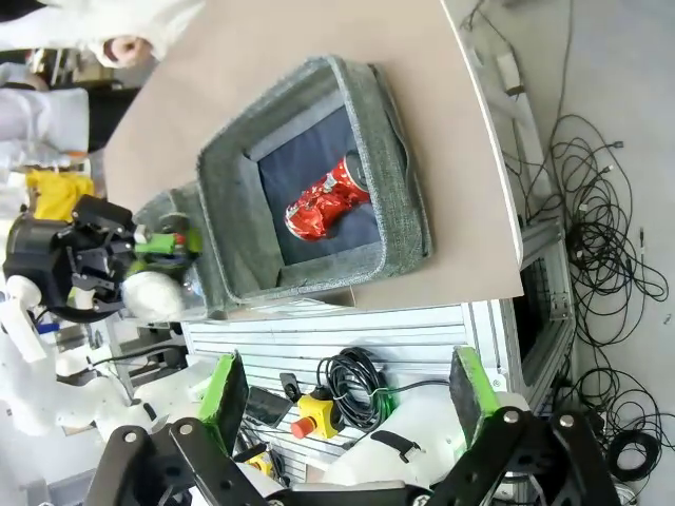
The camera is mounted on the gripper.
[request] Quick one: depth of the point at (301,307)?
[reply] approximately 497 mm
[request] How far does the red can at (327,198) lie from the point of view of this shot?
[reply] approximately 412 mm
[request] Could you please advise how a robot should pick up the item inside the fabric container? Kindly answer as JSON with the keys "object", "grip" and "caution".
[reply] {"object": "crushed red can", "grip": "close the fingers gently around the body of the can", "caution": "avoid squeezing hard, as the thin metal can crumple further, and keep clear of the container's walls"}
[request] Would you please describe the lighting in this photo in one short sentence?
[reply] The scene is brightly lit, with some pale areas on the left and near the bottom looking washed out.
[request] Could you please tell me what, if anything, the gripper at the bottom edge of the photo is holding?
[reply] The gripper at the bottom edge is open and isn't holding anything.
[request] Depth-wise, which is further back, the point at (217,202) or the point at (99,481)?
[reply] the point at (217,202)
